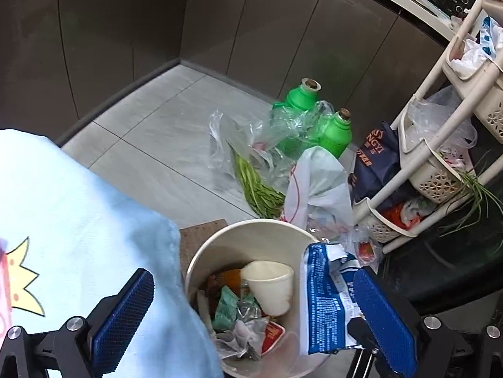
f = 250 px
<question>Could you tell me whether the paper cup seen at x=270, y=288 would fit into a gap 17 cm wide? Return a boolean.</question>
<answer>true</answer>
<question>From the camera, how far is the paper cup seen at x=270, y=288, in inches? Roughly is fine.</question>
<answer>Depth: 15 in.</answer>
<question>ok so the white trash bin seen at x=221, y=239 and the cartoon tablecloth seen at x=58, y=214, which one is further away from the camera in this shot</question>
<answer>It's the white trash bin.</answer>
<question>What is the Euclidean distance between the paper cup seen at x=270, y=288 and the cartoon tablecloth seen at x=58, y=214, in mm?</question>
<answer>The distance is about 310 mm.</answer>
